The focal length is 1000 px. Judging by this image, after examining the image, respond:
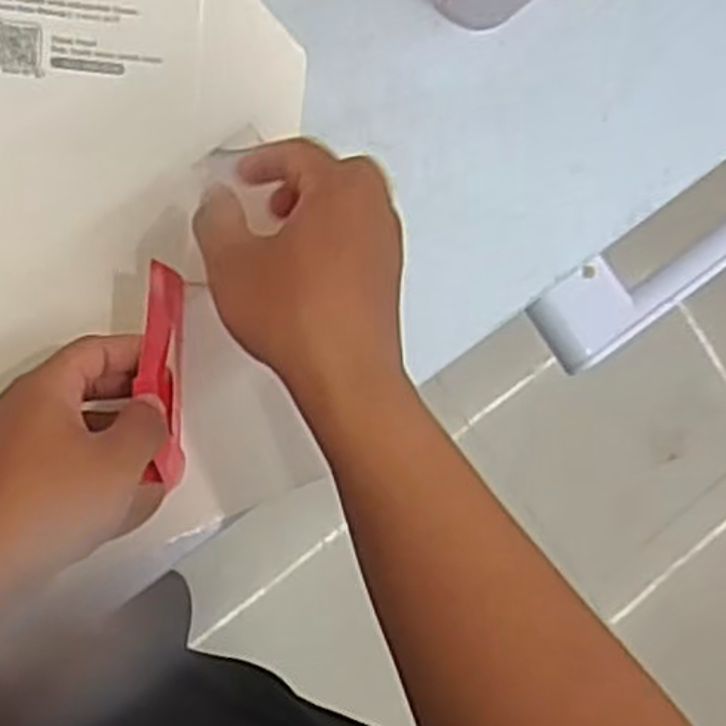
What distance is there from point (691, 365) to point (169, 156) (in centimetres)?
124.8

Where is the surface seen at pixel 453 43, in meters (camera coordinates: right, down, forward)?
(0.046, -0.177, 0.612)

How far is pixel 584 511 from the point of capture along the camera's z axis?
160.6cm

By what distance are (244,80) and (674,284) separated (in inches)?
11.62

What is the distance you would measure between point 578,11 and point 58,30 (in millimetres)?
306

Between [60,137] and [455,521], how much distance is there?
288 millimetres

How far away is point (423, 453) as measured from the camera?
396mm

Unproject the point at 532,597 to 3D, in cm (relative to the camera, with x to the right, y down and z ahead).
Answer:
(6.3, 9.0, 38.6)

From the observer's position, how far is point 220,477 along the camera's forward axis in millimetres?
542

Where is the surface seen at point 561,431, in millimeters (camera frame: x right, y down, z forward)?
(287, 108, 1550)

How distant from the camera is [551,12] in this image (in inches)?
25.06

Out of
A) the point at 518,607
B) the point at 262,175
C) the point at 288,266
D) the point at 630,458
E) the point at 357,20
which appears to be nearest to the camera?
the point at 518,607

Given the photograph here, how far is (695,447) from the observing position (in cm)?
164.0

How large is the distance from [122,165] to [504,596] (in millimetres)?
297

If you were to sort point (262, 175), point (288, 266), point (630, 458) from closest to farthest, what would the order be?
point (288, 266)
point (262, 175)
point (630, 458)

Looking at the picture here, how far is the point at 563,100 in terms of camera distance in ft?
2.10

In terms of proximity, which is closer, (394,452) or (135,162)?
(394,452)

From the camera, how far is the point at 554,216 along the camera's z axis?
630 millimetres

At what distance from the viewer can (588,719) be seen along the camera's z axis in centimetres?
36.4

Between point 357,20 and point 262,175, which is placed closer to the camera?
point 262,175

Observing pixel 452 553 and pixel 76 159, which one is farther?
pixel 76 159

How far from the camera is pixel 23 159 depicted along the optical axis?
1.665ft

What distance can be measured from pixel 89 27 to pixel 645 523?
1.34 metres
